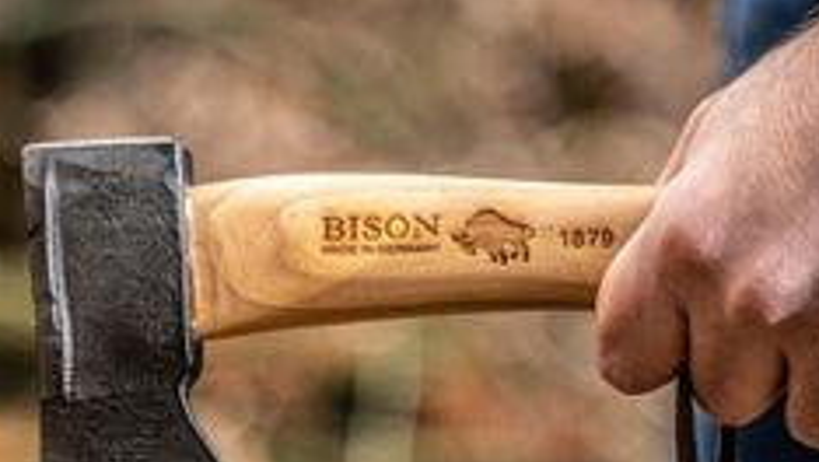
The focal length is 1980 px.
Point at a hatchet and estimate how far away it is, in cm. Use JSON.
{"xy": [215, 288], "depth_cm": 49.9}
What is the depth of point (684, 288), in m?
0.43
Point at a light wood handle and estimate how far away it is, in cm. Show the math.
Pixel: (397, 246)
Edges: (190, 260), (638, 225)
Size in pixels = √((638 - 190)² + (260 - 225)²) = 449 px
True size ≈ 11.3 cm
Depth = focal length × true size / size in pixels = 1980 × 11.3 / 449 = 49.8 cm
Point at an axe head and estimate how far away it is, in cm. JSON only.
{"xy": [127, 393], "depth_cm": 48.1}
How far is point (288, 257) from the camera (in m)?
0.50
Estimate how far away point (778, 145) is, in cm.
42.0
